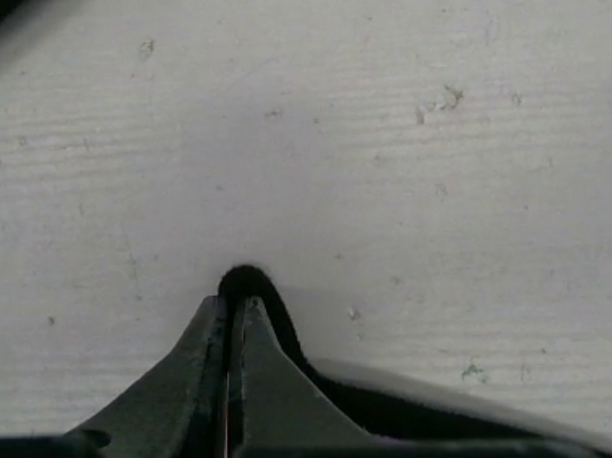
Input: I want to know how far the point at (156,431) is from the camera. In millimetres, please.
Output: 76 mm
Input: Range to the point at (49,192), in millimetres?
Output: 153 mm
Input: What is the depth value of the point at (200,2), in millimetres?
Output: 149 mm
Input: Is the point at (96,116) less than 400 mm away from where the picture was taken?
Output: yes
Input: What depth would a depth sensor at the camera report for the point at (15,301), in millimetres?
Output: 155 mm
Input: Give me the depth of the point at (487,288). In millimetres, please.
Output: 158 mm
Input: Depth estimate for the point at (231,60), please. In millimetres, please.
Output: 150 mm
